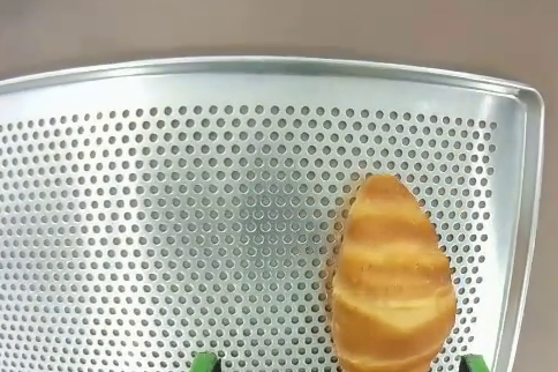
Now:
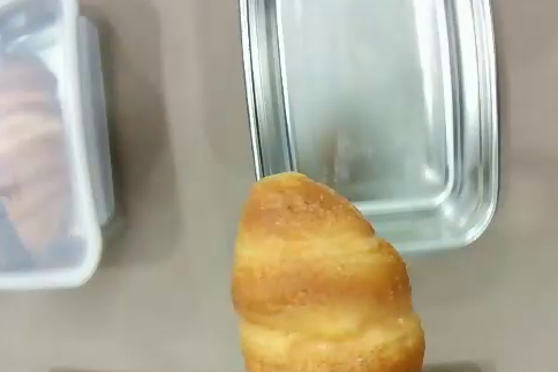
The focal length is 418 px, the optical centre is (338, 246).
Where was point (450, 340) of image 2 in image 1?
[487, 33]
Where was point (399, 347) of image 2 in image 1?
moved
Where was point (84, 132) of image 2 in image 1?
out of view
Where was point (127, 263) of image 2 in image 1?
out of view
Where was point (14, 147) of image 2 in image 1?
out of view
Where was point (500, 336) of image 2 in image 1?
[541, 48]
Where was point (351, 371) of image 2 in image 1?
moved
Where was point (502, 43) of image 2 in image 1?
out of view
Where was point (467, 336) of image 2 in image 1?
[506, 34]
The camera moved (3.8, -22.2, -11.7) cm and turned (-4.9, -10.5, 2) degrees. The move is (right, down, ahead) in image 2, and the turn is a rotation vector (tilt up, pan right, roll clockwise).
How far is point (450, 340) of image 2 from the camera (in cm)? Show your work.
Match in image 1: (487, 33)
Lens distortion: too large to triangulate
Depth by eye: about 30.6 cm
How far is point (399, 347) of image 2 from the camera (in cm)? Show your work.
Match in image 1: it moved, so can't triangulate
Depth by eye: about 9.3 cm
